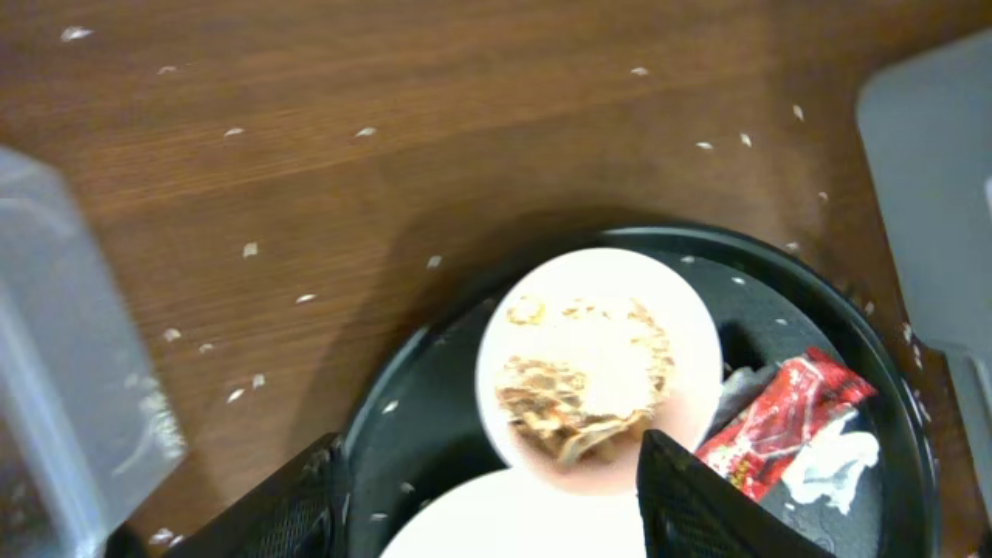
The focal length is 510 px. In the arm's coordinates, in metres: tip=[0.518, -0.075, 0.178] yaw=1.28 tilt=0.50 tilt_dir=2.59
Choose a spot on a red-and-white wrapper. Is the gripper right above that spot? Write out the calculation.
Red-and-white wrapper: pixel (814, 389)
Going straight down, the gripper lands at: (447, 350)
Offset right in the picture ≈ 0.200 m
Offset up in the picture ≈ -0.020 m
Picture right, in the arm's axes = (cos(yaw), sin(yaw)) = (cos(1.28), sin(1.28)) = (0.287, 0.958)
Picture up, in the arm's axes = (-sin(yaw), cos(yaw)) = (-0.958, 0.287)
Move = offset right × picture right + offset up × picture up = 0.200 × (0.287, 0.958) + (-0.020) × (-0.958, 0.287) = (0.077, 0.186) m
Goal = tip + move = (0.518, -0.075) + (0.077, 0.186) = (0.595, 0.111) m
Length of the move = √(0.077² + 0.186²) = 0.201 m
Lined up (within 0.02 m)? 0.201 ≥ 0.02, so no
